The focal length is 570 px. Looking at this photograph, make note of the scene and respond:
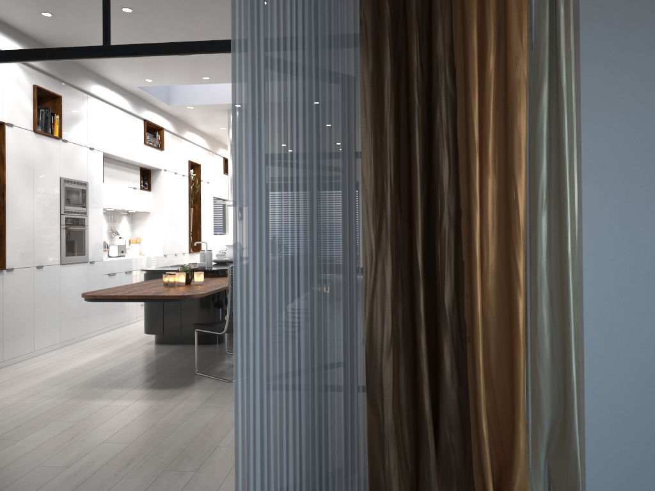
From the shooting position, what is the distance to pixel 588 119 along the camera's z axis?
220 centimetres

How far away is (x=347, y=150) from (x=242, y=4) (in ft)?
2.43

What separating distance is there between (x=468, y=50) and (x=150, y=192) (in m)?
8.14

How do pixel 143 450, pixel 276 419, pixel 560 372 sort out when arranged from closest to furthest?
1. pixel 560 372
2. pixel 276 419
3. pixel 143 450

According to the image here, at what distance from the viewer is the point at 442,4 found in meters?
2.17

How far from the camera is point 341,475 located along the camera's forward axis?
2.25 meters

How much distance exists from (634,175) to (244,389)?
1742 mm

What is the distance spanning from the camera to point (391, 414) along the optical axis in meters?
2.06

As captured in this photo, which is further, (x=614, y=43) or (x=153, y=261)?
(x=153, y=261)

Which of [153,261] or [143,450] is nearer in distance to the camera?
[143,450]

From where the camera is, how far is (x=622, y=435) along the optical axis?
2179mm

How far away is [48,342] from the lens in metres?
6.25

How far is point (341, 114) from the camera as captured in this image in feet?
7.39

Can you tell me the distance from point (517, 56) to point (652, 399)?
141cm

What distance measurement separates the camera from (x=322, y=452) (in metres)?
2.27

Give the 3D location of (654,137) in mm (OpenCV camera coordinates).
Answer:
(1253, -359, 2176)

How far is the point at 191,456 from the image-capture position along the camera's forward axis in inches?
127

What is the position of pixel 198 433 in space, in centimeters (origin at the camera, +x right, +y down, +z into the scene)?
(-82, 129, 362)

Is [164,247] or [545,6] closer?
[545,6]

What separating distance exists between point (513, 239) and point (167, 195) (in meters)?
8.32

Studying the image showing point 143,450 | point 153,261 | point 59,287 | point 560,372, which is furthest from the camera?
point 153,261

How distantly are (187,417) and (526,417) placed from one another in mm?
2556

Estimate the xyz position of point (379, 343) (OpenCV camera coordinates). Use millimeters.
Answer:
(190, 412, 2068)
